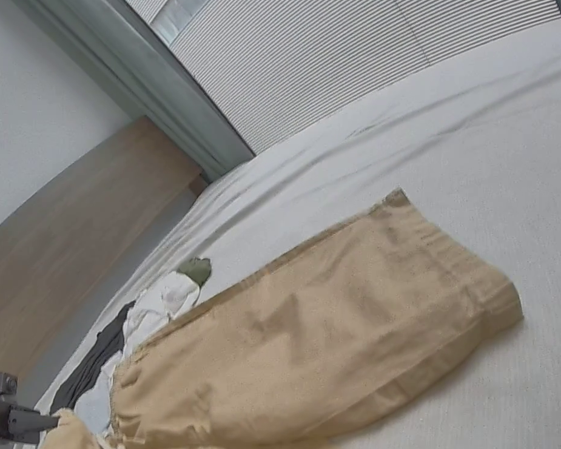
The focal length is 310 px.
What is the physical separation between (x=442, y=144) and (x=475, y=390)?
34.5 cm

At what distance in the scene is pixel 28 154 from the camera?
1.027 metres

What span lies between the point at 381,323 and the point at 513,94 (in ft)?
1.378

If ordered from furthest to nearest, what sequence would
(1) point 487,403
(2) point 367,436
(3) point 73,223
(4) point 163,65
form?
1. (4) point 163,65
2. (3) point 73,223
3. (2) point 367,436
4. (1) point 487,403

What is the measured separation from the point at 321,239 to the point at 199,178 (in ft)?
4.034

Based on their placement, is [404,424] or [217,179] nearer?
[404,424]

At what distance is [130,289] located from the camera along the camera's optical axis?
93.4cm

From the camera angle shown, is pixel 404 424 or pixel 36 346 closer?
pixel 404 424

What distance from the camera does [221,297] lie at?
1.345 ft

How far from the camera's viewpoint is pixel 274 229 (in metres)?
0.523

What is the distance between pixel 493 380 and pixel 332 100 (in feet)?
3.920

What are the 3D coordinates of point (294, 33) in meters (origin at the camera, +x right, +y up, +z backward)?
(0.050, 0.706, -1.117)

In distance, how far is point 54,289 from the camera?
35.05 inches

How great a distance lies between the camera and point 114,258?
1.086 m

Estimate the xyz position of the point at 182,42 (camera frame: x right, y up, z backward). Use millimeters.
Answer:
(-405, 800, -1293)

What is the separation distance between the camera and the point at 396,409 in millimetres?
151

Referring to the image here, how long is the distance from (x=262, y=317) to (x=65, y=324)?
0.928m

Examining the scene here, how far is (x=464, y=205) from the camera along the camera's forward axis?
27.1cm

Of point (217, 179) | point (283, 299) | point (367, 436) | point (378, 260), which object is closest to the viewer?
point (367, 436)

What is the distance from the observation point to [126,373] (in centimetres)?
36.9

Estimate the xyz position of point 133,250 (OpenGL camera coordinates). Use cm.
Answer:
(-58.1, -8.3, -117.8)

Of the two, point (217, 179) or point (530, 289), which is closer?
point (530, 289)

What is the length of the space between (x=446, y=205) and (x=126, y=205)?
3.929ft
